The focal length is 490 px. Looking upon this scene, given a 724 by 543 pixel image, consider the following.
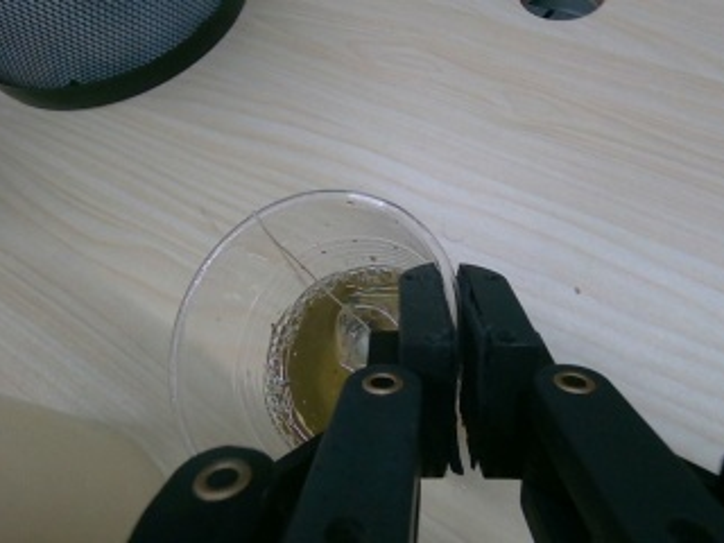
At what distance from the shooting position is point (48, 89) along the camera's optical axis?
0.306m

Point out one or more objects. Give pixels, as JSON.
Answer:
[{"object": "cup", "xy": [252, 306]}]

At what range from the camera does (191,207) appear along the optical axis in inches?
10.27

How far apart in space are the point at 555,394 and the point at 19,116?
1.211 ft

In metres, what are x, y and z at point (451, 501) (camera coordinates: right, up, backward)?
(0.032, -0.082, -0.173)

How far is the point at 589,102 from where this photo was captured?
238 millimetres

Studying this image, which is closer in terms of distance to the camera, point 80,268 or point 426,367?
point 426,367

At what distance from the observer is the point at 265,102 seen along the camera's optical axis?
0.284m

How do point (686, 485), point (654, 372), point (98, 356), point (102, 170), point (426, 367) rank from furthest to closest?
1. point (102, 170)
2. point (98, 356)
3. point (654, 372)
4. point (426, 367)
5. point (686, 485)

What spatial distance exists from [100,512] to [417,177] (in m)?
0.194

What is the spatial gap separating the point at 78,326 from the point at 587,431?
243 millimetres

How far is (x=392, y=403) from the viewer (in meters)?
0.069

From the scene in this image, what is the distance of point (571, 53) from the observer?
0.838 feet

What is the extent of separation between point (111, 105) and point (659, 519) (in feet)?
1.133

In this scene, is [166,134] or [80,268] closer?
[80,268]

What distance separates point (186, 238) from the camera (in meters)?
0.252

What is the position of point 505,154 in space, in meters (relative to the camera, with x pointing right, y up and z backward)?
(0.070, 0.057, -0.234)

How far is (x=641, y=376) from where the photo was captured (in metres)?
0.176
